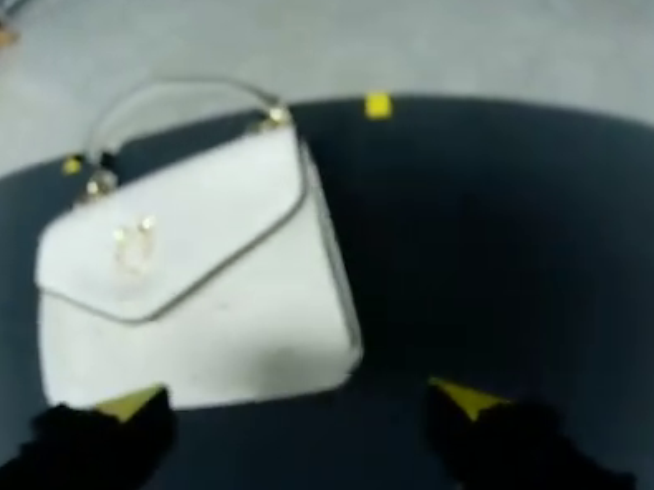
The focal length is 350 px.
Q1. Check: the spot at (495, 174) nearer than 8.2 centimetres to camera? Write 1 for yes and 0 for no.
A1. 0

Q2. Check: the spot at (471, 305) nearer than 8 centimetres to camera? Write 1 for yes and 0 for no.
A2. 0

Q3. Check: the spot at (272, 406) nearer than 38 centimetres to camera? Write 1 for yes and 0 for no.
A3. 1

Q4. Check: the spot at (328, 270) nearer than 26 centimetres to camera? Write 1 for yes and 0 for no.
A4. 1

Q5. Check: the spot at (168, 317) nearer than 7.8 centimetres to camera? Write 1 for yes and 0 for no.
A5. 0

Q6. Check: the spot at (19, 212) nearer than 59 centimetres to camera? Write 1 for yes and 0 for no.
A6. 1

